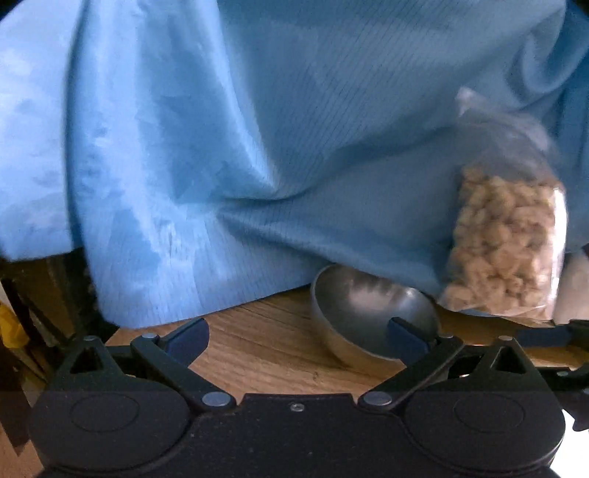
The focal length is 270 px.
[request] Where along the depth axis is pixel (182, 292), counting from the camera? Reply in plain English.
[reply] The camera is separated from pixel (182, 292) by 9.0 in.
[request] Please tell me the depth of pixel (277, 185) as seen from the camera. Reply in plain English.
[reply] Pixel (277, 185) is at a depth of 10.1 in.
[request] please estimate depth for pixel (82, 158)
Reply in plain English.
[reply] The distance from the camera to pixel (82, 158) is 4.4 in.
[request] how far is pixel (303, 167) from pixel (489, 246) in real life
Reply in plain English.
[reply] The direct distance between pixel (489, 246) and pixel (303, 167) works out to 7.3 in.
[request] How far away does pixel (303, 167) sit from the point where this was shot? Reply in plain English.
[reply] Pixel (303, 167) is at a depth of 9.8 in.
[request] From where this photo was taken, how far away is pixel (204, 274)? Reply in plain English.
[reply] The z-distance from the camera to pixel (204, 274) is 9.7 in.
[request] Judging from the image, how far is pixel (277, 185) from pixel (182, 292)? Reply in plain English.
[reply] The Euclidean distance from pixel (277, 185) to pixel (182, 292) measures 5.2 in.
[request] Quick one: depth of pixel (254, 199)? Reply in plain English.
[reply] Pixel (254, 199) appears at a camera distance of 10.3 in.
